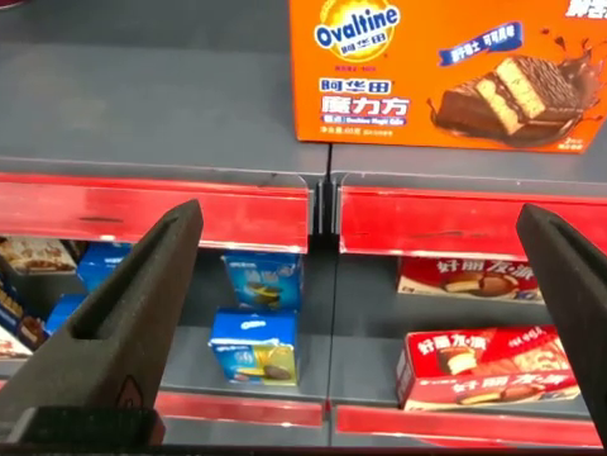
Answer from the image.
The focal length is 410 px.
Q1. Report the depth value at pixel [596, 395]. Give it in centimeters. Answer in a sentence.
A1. In this image, the depth of pixel [596, 395] is roughly 8.3 centimeters.

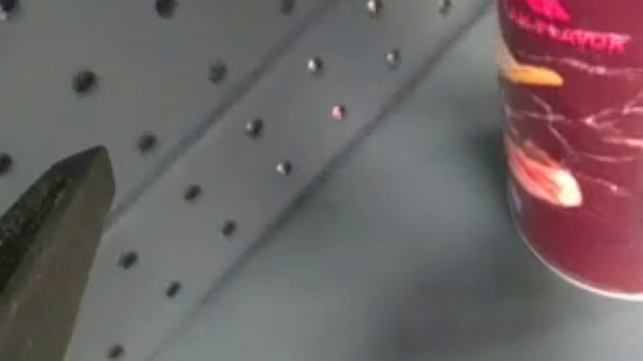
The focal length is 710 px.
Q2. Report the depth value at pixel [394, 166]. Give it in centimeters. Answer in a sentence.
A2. In this image, the depth of pixel [394, 166] is roughly 22.8 centimeters.

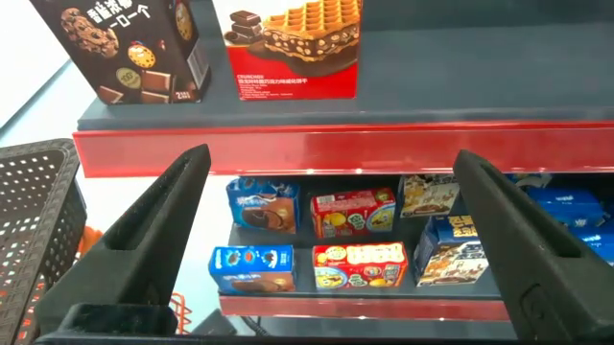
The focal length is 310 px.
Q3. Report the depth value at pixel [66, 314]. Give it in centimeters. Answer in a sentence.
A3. In this image, the depth of pixel [66, 314] is roughly 6.2 centimeters.

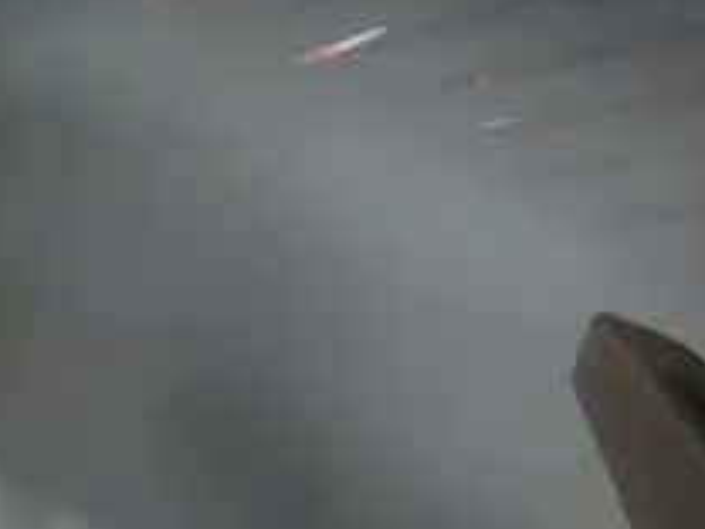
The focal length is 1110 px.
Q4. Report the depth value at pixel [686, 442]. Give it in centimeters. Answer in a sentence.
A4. In this image, the depth of pixel [686, 442] is roughly 11.1 centimeters.

